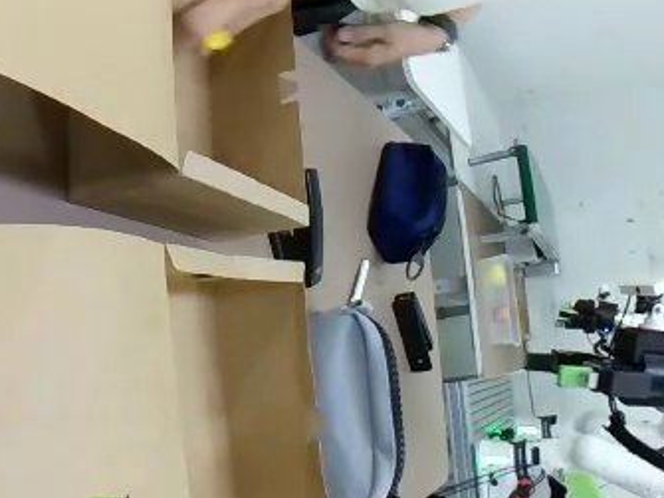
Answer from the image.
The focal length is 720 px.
Q: Could you estimate how far the surface at (x=345, y=96) is from the camera (centimeters)? Digits only.
A: 95.5
Q: What depth would a depth sensor at the camera report for the surface at (x=175, y=264) (centimeters)? Digits only.
A: 38.3
Q: Depth reading at the surface at (x=219, y=260) (centimeters)? Digits only.
A: 41.9
Q: Work out how far the surface at (x=84, y=100) is from the camera's viewpoint. Use centimeters. Digits only.
A: 31.4
